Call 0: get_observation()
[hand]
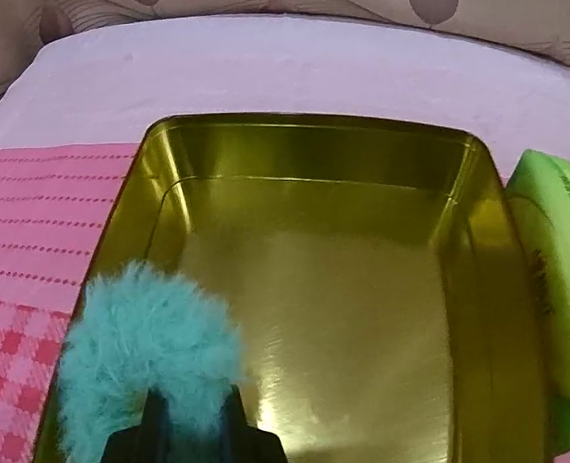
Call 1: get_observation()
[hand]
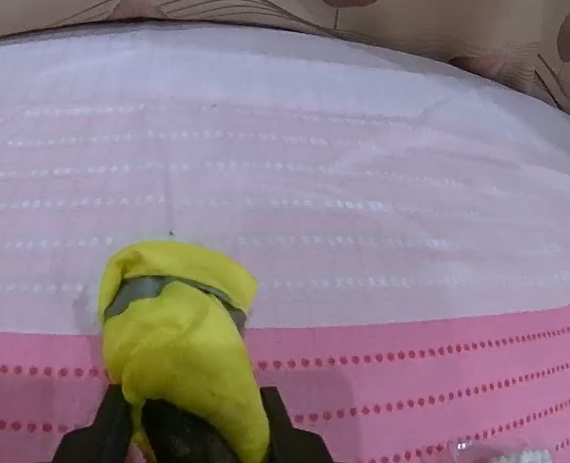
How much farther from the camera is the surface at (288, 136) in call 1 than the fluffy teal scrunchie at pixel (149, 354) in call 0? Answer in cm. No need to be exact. 9
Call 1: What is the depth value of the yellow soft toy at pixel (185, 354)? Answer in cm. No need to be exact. 10
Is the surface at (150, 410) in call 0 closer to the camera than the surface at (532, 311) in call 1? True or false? true
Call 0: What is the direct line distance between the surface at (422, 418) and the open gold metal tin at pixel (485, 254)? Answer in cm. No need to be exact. 8
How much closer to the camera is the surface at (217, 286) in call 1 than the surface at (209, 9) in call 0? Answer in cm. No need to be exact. 27
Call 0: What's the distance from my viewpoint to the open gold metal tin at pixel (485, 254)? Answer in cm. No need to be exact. 19
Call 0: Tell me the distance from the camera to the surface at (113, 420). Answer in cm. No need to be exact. 10
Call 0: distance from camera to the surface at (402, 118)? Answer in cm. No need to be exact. 28
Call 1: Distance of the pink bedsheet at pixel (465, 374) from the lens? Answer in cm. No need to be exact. 16
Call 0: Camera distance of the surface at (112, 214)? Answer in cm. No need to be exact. 16
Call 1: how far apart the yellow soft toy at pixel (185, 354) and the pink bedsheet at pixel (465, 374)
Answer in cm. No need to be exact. 13
